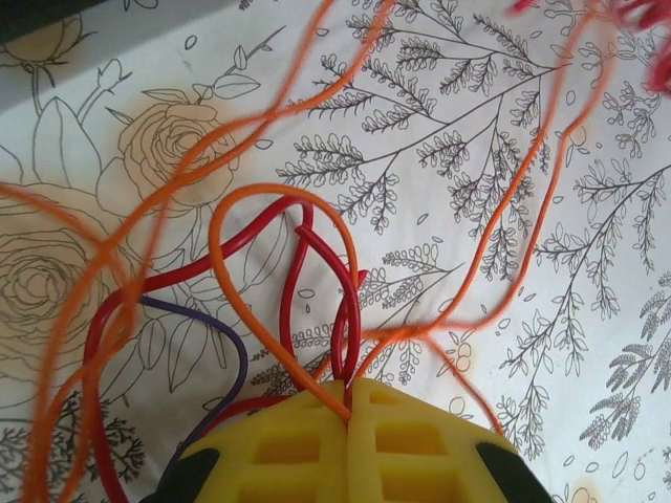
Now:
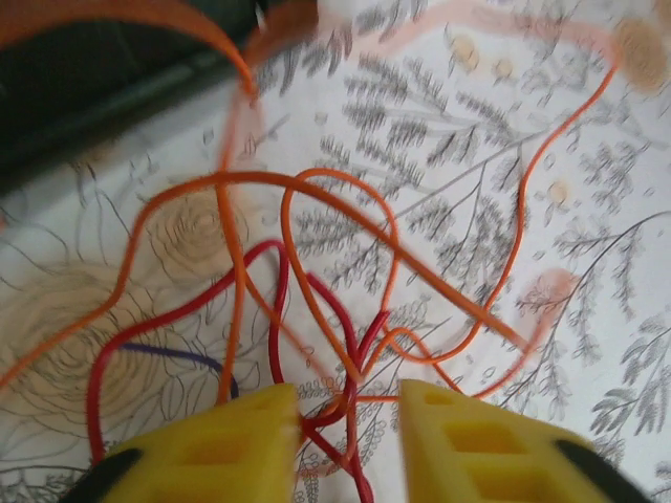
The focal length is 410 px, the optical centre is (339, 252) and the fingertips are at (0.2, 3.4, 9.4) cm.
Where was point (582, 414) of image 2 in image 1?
[599, 370]
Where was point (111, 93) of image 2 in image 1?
out of view
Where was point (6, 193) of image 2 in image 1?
out of view
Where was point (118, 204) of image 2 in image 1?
[83, 116]
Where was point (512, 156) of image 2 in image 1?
[532, 89]
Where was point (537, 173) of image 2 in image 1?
[558, 109]
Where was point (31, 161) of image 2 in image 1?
out of view
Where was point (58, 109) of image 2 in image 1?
out of view
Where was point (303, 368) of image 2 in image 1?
[302, 314]
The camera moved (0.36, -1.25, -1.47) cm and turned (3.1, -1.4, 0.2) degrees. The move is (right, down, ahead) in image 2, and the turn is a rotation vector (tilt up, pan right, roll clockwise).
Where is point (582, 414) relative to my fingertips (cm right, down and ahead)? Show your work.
Same point in image 1: (599, 370)
Lens distortion: small
Without the rotation = (599, 370) rotated by (-3.1, 1.4, -0.2) degrees = (618, 396)
Parallax in x = 618 − 582 = 36 px
Pixels from centre = 618 − 339 = 279 px
Depth = (focal length × move right − pixels from centre × move ahead) ÷ parallax = (410 × 0.36 − 279 × (-1.47)) ÷ 36 = (147.6 − (-410.13)) ÷ 36 = 557.73 ÷ 36 = 15.5 cm
Right of the camera = (x − centre x) × depth ÷ focal length = (582 − 339) × 15.5 ÷ 410 = 9.2 cm
Down from the camera = (y − centre y) × depth ÷ focal length = (414 − 252) × 15.5 ÷ 410 = 6.1 cm
Offset = (right, down, depth) − fingertips = (9.2, 6.1, 15.5) − (0.2, 3.4, 9.4) = (9.0, 2.7, 6.1) cm
Would closing now pinch that exact spot? no
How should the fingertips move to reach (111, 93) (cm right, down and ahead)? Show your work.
Same point in image 1: out of view, so can't triangulate
Depth by eye ≈ 8.0 cm
Right of the camera = (x − centre x) × depth ÷ focal length = (111 − 339) × 8.0 ÷ 410 = -4.4 cm
Down from the camera = (y − centre y) × depth ÷ focal length = (93 − 252) × 8.0 ÷ 410 = -3.1 cm
Offset = (right, down, depth) − fingertips = (-4.4, -3.1, 8.0) − (0.2, 3.4, 9.4) = (-4.6, -6.5, -1.4) cm
Would closing now pinch that exact spot? no
